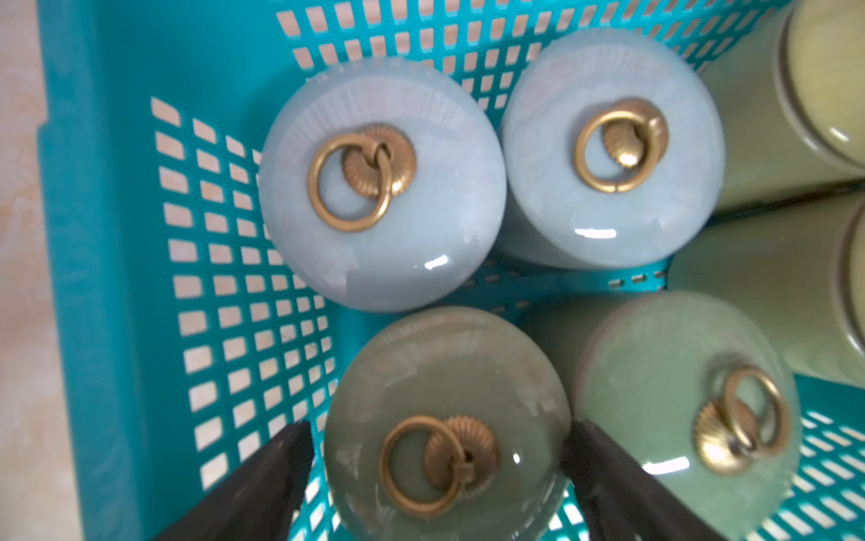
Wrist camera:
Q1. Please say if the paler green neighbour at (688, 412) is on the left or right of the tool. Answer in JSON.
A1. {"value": "right"}

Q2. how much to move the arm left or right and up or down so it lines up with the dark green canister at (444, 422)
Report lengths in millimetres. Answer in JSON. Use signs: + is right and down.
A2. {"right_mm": 2, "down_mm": -16}

